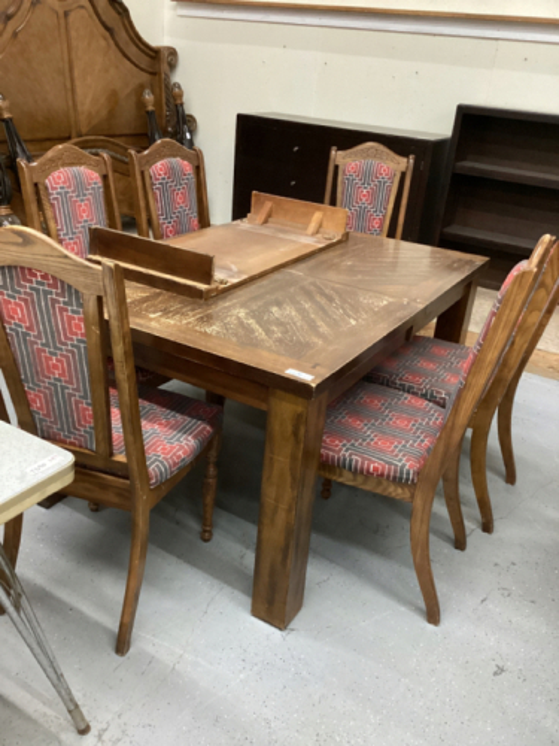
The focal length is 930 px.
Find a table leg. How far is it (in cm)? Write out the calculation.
Position in the image: (285, 505)
Opposite edges: (273, 624), (297, 397)
Span in the image = √((297 - 273)² + (624 - 397)²) = 228 px
True span ≈ 71.8 cm
Distance = focal length · true span / span in the image = 930 · 71.8 / 228 = 292.9 cm
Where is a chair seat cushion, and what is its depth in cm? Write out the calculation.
Position in the image: (380, 433)
Opposite edges: (324, 431), (439, 433)
Span in the image = √((439 - 324)² + (433 - 431)²) = 115 px
True span ≈ 38.9 cm
Distance = focal length · true span / span in the image = 930 · 38.9 / 115 = 314.6 cm
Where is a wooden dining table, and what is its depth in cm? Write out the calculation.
Position in the image: (298, 363)
Opposite edges: (254, 613), (367, 237)
Span in the image = √((367 - 254)² + (613 - 237)²) = 393 px
True span ≈ 127.7 cm
Distance = focal length · true span / span in the image = 930 · 127.7 / 393 = 302.2 cm
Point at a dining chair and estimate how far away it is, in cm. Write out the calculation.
Position in the image: (75, 206)
Opposite edges: (51, 149), (149, 385)
Span in the image = √((149 - 51)² + (385 - 149)²) = 256 px
True span ≈ 103.8 cm
Distance = focal length · true span / span in the image = 930 · 103.8 / 256 = 377.1 cm
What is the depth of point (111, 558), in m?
3.291
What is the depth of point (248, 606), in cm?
315.2
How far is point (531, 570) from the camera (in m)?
3.405
